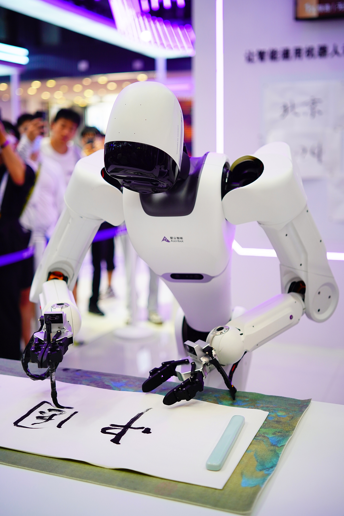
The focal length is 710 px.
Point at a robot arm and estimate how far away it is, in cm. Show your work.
Location: (295, 254)
Edge pixels: (187, 399), (289, 149)
Size in pixels = sqrt((289 - 187)^2 + (399 - 149)^2) = 270 px
True size ≈ 64.3 cm
Distance from the camera = focal length * true size / size in pixels = 710 * 64.3 / 270 = 169.1 cm
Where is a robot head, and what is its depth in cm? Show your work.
Location: (144, 138)
Edge pixels: (142, 193), (147, 81)
Size in pixels = sqrt((147 - 142)^2 + (193 - 81)^2) = 112 px
True size ≈ 23.8 cm
Distance from the camera = focal length * true size / size in pixels = 710 * 23.8 / 112 = 150.9 cm
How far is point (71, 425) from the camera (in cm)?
144.0
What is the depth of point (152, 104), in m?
1.524
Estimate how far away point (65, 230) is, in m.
1.842
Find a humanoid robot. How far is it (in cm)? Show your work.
Location: (182, 239)
Edge pixels: (69, 185), (332, 312)
Size in pixels = sqrt((332 - 69)^2 + (312 - 185)^2) = 292 px
True size ≈ 68.9 cm
Distance from the camera = focal length * true size / size in pixels = 710 * 68.9 / 292 = 167.5 cm
